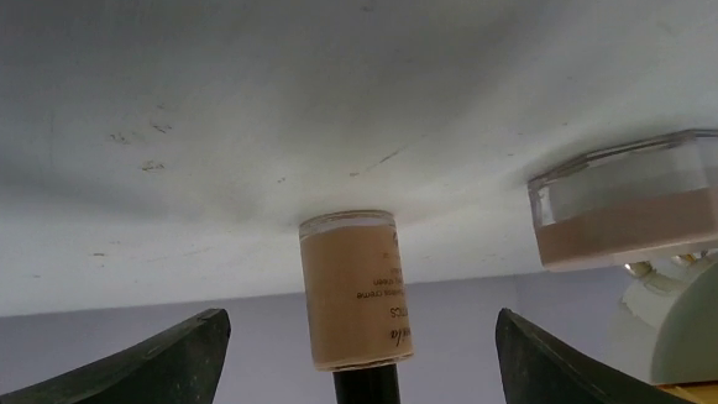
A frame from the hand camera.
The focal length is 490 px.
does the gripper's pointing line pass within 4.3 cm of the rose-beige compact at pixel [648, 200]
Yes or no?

no

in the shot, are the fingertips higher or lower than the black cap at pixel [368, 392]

higher

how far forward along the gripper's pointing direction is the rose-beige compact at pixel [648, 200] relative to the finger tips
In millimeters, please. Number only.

9

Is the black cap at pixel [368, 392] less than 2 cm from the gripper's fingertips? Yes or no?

no

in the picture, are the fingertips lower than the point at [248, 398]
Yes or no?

no

